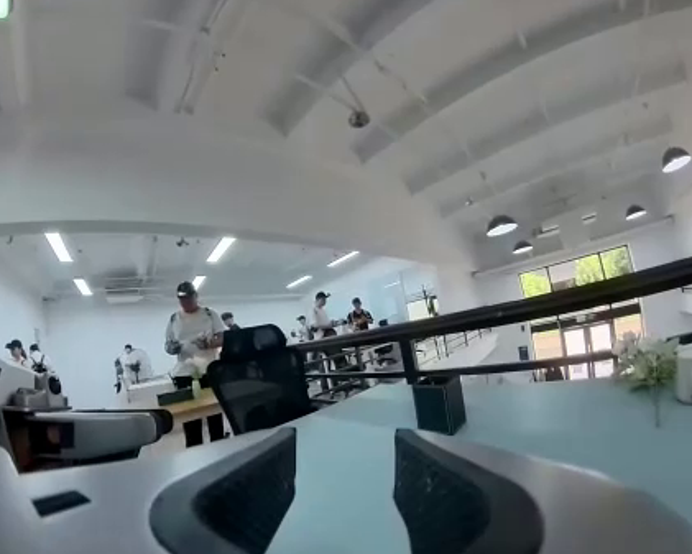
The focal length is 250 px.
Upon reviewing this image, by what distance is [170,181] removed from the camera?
2083mm

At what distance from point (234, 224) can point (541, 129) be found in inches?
194.04

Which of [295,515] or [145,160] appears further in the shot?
[145,160]

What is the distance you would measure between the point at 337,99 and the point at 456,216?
4.76 m

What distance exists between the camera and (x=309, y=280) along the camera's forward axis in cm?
654.8

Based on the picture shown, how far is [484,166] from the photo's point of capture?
14.416 feet

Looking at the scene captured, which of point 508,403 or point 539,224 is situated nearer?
point 508,403

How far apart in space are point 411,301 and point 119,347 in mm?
7258

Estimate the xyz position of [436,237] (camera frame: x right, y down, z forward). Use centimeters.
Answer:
(206.9, -92.6, 553.8)

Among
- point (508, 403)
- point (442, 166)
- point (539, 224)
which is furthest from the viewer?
point (539, 224)

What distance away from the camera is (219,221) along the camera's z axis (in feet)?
7.63

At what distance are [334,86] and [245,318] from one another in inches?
209.66

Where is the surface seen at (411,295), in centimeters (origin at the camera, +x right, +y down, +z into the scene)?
(156.7, 41.7, 579.1)

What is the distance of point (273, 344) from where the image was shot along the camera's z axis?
1.32m

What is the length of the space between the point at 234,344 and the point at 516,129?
17.156ft

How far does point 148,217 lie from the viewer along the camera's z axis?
6.099 feet

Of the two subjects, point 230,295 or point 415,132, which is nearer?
point 415,132

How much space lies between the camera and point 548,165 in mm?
4170

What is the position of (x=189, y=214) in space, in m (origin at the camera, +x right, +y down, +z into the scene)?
(-1.489, -0.629, 2.132)

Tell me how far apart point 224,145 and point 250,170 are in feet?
1.43

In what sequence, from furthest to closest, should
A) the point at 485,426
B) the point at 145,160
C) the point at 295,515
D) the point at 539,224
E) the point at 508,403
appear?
the point at 539,224
the point at 145,160
the point at 508,403
the point at 485,426
the point at 295,515

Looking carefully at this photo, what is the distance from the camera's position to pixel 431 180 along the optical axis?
4770 millimetres

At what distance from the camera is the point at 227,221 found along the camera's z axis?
7.821 ft
